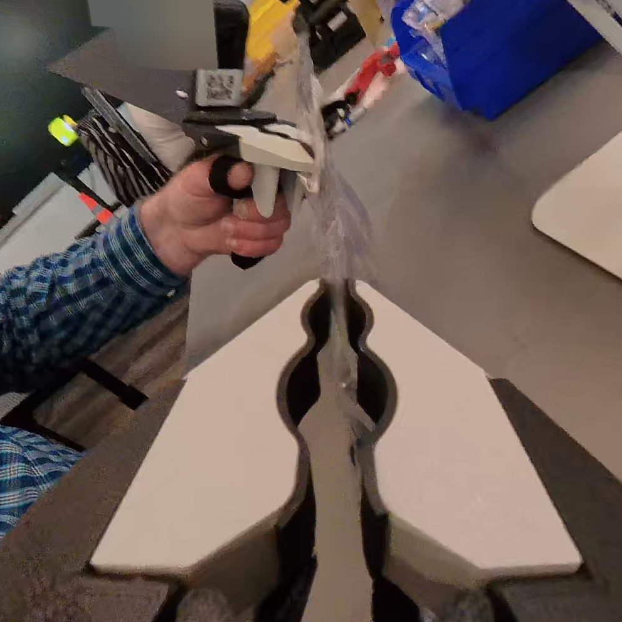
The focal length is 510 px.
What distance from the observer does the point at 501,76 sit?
45.3 centimetres

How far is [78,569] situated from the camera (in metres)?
0.063

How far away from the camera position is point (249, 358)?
10.0cm

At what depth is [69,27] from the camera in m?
3.339

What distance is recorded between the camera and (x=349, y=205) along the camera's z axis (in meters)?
0.164

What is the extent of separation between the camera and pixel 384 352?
3.99 inches

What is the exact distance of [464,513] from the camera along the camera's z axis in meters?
0.068

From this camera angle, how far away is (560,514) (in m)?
0.067

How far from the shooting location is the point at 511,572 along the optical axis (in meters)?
0.060
